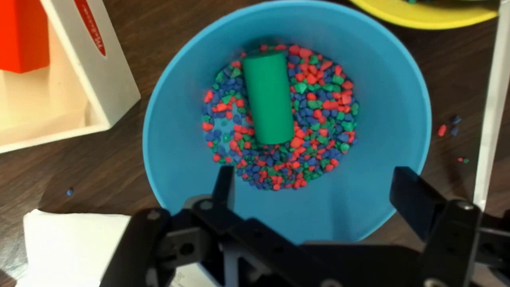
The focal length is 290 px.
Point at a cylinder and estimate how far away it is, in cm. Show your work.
Pixel: (264, 65)
Opposite edges: (263, 52), (276, 143)
Size in pixels = √((276 − 263)² + (143 − 52)²) = 92 px
Actual size ≈ 6.2 cm
Depth = focal length × actual size / size in pixels = 290 × 6.2 / 92 = 19.5 cm
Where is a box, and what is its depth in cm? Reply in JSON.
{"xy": [66, 100], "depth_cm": 21.8}
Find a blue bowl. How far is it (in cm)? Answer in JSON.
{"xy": [339, 208], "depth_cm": 22.9}
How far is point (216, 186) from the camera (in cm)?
13.3
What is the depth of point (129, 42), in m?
0.21
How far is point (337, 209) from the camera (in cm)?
22.9
